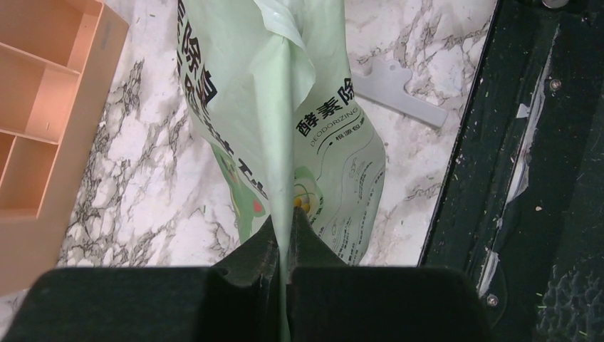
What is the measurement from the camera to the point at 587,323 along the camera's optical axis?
313 millimetres

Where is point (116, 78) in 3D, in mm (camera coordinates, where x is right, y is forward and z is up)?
(-229, 371, 117)

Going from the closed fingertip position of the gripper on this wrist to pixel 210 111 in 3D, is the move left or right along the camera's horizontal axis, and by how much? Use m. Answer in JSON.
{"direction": "left", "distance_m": 0.039}

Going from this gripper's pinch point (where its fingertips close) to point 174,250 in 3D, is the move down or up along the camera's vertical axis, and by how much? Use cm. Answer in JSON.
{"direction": "down", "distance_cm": 6.8}

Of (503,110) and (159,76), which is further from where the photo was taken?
(159,76)

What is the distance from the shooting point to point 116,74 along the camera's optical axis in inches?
14.63

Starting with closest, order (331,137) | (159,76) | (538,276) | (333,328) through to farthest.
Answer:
1. (333,328)
2. (331,137)
3. (538,276)
4. (159,76)

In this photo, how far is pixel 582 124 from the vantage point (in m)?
0.326

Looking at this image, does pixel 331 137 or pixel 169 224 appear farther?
pixel 169 224

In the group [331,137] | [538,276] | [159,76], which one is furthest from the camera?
[159,76]

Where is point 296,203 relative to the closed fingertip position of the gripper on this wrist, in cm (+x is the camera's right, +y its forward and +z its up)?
(0.3, 0.7, 0.4)

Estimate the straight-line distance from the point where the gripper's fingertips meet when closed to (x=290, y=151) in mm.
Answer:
48

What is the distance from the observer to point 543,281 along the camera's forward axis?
0.318 m

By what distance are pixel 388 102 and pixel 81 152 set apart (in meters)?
0.358

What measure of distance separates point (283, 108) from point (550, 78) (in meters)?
0.363

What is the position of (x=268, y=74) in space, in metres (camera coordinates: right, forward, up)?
(-0.013, 0.108, 0.035)

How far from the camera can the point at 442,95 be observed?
1.121 feet

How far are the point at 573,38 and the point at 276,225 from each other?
0.410 metres

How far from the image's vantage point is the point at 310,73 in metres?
0.115

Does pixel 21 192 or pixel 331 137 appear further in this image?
pixel 21 192

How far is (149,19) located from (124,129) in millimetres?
138

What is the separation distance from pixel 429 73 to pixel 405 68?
2.7cm

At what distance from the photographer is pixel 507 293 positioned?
0.320 m

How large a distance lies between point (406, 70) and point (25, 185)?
0.435 metres

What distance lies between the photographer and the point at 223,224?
1.148 feet

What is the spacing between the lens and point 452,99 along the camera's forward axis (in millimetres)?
340

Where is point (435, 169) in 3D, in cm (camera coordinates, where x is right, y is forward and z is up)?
(14.3, 33.7, 0.5)
